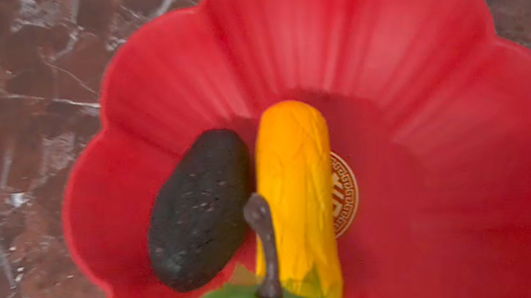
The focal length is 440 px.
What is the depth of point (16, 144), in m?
0.323
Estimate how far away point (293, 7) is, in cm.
26.5
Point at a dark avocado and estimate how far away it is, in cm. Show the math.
Location: (199, 227)
Endpoints: (159, 278), (247, 147)
Size in the image = √((247 − 159)² + (278 − 147)²) = 158 px
True size ≈ 8.2 cm
Distance from the camera = focal length × true size ÷ size in the image = 440 × 8.2 ÷ 158 = 22.8 cm
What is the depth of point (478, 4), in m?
0.227
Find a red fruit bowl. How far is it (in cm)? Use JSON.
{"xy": [455, 116], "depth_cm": 24.3}
